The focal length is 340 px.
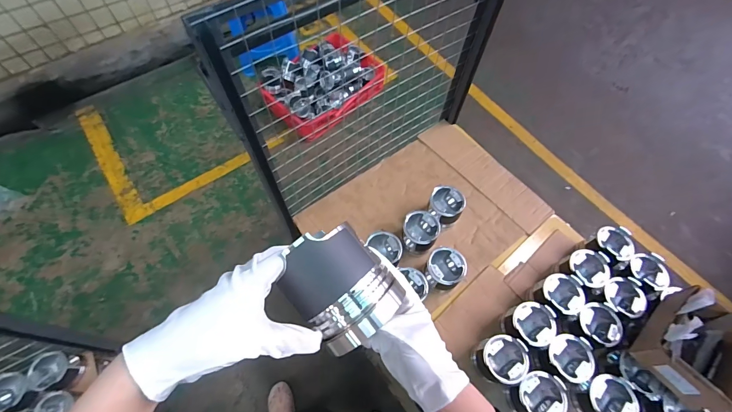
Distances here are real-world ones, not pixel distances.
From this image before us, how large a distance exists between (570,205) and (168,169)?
84.69 inches

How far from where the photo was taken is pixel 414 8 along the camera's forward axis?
2.332ft

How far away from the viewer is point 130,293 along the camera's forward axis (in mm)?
1495

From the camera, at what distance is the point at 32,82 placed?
198.1 cm

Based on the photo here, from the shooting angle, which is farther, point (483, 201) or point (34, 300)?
point (34, 300)

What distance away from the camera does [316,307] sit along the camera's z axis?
31.1 cm

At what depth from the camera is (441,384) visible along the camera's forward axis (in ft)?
1.079

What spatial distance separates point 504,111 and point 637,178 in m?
0.823

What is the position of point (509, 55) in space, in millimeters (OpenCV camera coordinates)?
(830, -872, 1943)

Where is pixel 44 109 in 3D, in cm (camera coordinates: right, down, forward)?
(-197.6, -59.4, 206.0)

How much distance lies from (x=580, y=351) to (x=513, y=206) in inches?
17.52

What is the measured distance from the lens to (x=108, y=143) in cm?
182.1

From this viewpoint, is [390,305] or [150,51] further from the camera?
[150,51]

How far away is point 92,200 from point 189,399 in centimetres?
110.8

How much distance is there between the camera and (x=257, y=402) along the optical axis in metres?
1.264

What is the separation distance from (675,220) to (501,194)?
4.313 ft

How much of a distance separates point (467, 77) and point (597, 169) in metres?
1.419

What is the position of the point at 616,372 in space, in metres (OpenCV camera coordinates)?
(0.576, 0.384, 0.772)

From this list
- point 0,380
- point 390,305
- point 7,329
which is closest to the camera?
point 390,305

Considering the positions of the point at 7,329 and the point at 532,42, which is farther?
the point at 532,42

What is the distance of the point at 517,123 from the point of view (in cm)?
200.1

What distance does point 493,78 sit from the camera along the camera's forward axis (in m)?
2.041

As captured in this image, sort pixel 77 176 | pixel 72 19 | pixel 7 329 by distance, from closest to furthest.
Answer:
pixel 7 329 → pixel 77 176 → pixel 72 19
